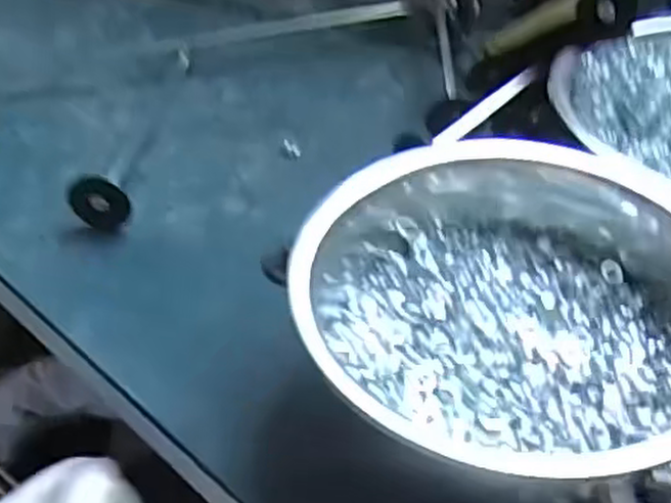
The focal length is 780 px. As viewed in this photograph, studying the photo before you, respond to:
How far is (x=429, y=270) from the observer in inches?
15.03

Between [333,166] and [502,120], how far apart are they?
4.35 inches

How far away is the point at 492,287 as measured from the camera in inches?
14.71

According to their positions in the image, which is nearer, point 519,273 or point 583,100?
point 519,273

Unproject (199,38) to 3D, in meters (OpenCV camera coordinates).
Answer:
(-0.105, -0.164, 0.604)

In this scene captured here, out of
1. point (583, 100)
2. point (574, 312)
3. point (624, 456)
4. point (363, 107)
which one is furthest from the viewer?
point (363, 107)

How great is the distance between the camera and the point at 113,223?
447 mm

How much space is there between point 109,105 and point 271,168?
132mm

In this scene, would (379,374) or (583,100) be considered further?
(583,100)

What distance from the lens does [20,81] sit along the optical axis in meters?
0.568

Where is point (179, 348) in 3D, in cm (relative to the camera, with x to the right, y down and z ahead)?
(-7.6, 4.7, 38.2)

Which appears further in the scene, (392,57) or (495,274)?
(392,57)

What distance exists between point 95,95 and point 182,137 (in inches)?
3.32

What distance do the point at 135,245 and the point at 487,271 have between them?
7.74 inches

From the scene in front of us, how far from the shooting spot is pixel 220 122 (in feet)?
1.739

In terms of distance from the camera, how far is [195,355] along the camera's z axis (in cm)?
37.9

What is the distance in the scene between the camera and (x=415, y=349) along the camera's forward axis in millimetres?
340

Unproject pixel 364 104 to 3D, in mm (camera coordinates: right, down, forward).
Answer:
(20, -102, 547)

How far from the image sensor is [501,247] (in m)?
0.397

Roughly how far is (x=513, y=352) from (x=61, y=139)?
1.101 ft

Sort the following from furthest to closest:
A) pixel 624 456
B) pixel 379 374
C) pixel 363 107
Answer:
pixel 363 107, pixel 379 374, pixel 624 456

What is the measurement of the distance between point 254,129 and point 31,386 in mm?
235

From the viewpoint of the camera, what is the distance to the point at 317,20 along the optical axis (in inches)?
24.44
